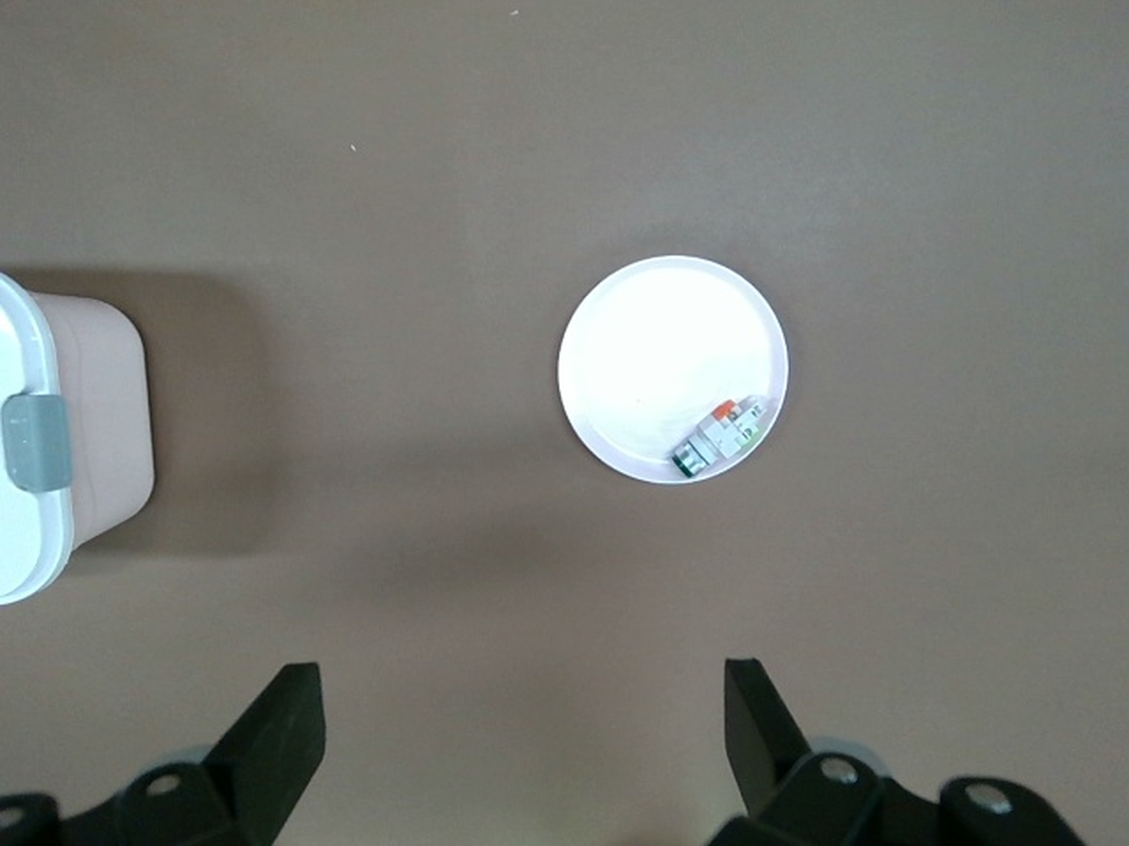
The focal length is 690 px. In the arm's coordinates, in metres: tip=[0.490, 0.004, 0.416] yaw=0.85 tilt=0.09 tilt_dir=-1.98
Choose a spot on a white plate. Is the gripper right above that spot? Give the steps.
White plate: pixel (672, 339)
Spot straight below the gripper: (594, 425)
Gap right in the picture: about 0.065 m
Gap up in the picture: about 0.070 m
Picture right, in the arm's axes = (cos(yaw), sin(yaw)) = (cos(0.85), sin(0.85)) = (0.660, 0.751)
Picture up, in the arm's axes = (-sin(yaw), cos(yaw)) = (-0.751, 0.660)
Move = gap right * picture right + gap up * picture up = 0.065 * (0.660, 0.751) + 0.070 * (-0.751, 0.660) = (-0.010, 0.095) m
Target = tip + move = (0.490, 0.004) + (-0.010, 0.095) = (0.480, 0.099) m
Distance to move = sqrt((-0.010)^2 + 0.095^2) = 0.096 m
Lined up (within 0.02 m)? 0.096 >= 0.02, so no
